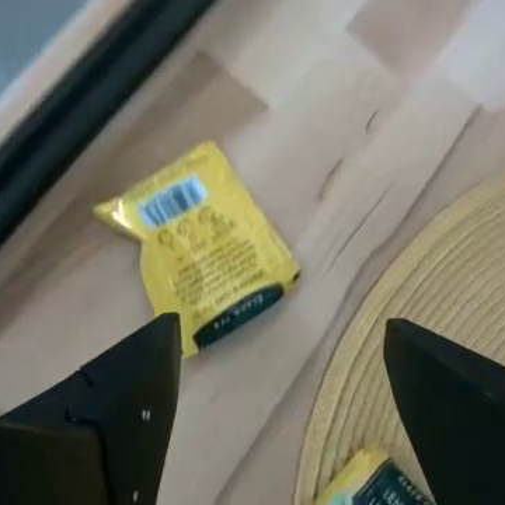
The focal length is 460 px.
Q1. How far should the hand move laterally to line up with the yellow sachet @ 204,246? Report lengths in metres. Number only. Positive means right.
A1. -0.029

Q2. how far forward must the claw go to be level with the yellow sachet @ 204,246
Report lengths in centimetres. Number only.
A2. 8.5

